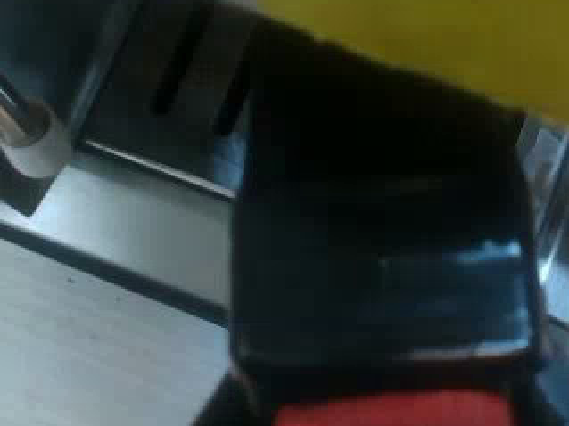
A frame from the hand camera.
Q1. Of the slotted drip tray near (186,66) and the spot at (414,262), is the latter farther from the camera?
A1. No.

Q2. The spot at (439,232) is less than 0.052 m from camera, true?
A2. No.

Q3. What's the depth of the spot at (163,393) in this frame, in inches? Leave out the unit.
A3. 10

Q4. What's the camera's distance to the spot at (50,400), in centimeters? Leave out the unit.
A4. 25

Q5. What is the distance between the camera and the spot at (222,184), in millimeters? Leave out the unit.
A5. 251

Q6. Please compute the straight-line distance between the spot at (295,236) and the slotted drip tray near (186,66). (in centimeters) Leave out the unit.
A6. 17

